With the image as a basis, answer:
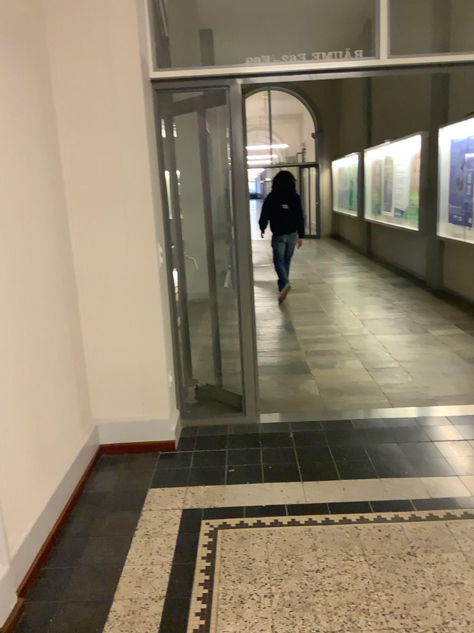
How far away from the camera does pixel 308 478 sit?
2912mm

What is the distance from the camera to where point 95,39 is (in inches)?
113

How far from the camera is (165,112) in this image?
3238mm

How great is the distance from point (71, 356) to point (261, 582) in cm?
158

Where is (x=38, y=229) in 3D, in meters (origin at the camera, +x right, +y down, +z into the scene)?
(-0.94, -0.41, 2.61)

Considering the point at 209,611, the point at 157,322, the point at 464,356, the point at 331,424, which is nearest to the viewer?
the point at 209,611

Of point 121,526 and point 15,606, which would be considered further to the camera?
point 121,526

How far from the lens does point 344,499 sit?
2700 mm

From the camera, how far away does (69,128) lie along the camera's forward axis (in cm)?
296

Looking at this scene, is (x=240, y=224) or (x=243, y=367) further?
(x=243, y=367)

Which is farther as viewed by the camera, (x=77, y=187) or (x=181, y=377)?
(x=181, y=377)

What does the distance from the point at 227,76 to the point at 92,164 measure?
3.03ft

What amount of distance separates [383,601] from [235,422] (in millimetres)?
1736

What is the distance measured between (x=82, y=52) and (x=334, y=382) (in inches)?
111

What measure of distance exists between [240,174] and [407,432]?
1864 millimetres

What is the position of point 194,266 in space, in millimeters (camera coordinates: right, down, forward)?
(-270, -318, 3466)

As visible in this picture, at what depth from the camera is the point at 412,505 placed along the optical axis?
263cm

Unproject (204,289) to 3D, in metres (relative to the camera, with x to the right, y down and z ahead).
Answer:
(-0.21, -0.17, 3.51)

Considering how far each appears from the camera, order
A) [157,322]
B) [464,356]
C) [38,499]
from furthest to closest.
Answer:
[464,356] → [157,322] → [38,499]

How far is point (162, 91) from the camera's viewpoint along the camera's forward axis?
3189 mm

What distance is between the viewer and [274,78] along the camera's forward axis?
3.13 metres

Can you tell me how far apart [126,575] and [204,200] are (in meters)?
2.08

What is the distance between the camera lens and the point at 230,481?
116 inches
